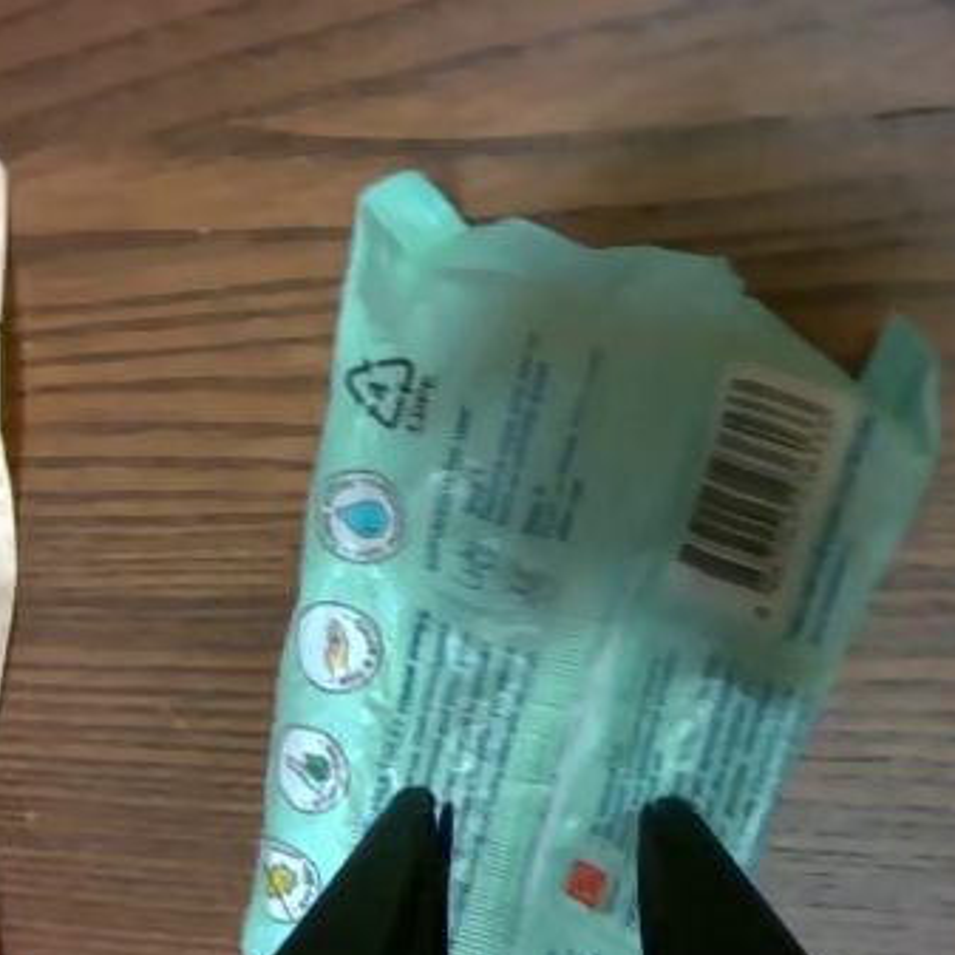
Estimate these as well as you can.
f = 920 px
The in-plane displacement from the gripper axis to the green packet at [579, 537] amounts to 0.1cm right and 2.6cm up.
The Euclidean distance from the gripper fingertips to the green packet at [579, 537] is 3.2cm.
